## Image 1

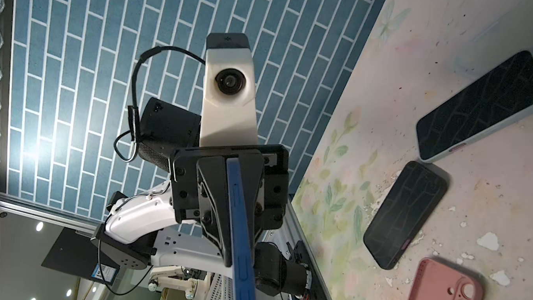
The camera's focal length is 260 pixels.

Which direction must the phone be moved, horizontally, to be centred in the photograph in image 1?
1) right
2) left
2
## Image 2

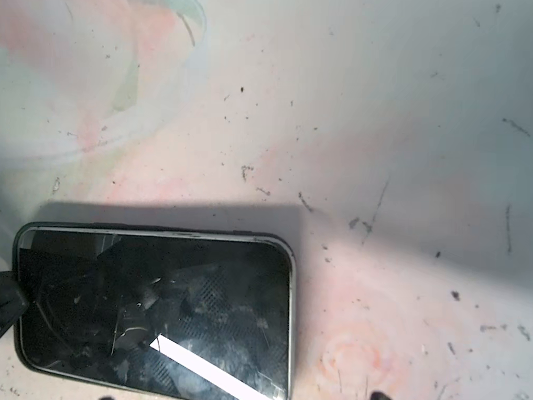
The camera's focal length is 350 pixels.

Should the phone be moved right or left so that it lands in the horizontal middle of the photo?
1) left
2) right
2
